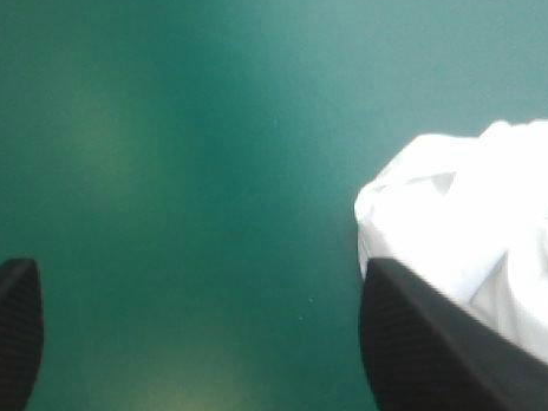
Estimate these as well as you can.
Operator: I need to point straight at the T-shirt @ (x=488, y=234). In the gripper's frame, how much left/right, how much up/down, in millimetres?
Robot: 169 mm to the right, 99 mm down
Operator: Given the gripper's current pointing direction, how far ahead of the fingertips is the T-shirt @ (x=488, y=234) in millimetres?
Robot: 201 mm
